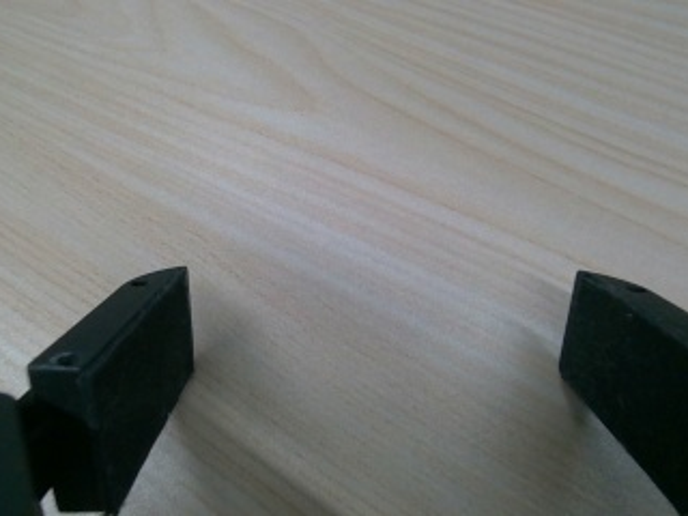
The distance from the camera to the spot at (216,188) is 13 centimeters.
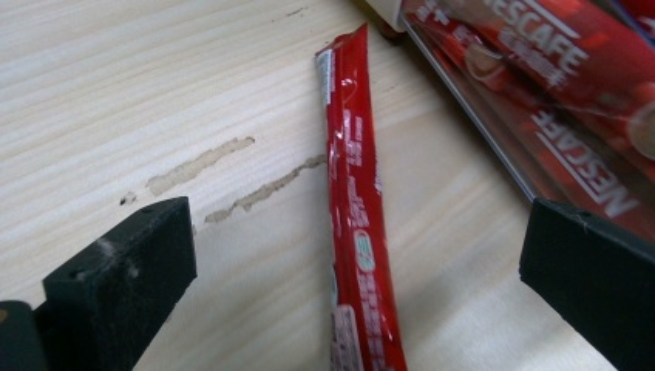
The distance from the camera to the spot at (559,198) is 11 centimeters.
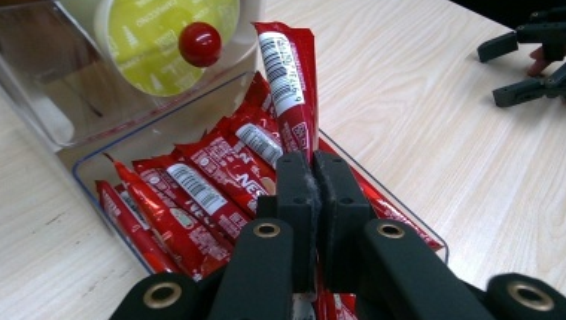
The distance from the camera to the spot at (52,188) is 23 centimeters.
